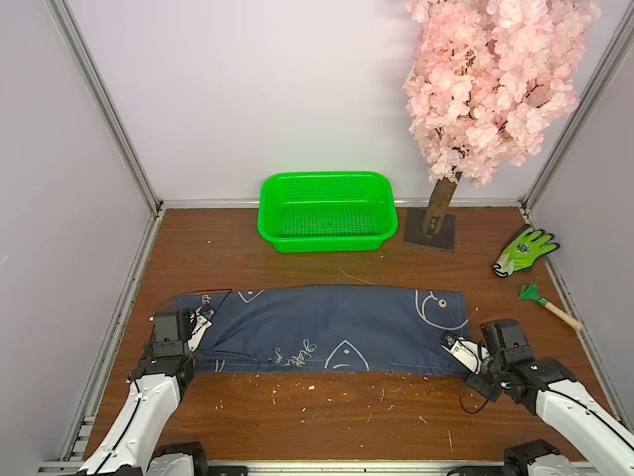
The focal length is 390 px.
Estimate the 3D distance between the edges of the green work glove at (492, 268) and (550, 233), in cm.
23.0
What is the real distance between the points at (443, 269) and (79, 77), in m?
1.01
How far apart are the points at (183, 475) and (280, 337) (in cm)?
37.0
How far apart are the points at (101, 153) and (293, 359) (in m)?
0.77
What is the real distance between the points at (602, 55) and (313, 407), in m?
1.02
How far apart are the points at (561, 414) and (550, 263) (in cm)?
70.2
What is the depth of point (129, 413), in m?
0.52
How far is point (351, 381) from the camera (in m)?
0.88
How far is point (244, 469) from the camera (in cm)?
77.0
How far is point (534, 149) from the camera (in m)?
0.76
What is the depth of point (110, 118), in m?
1.00
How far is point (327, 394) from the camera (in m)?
0.86
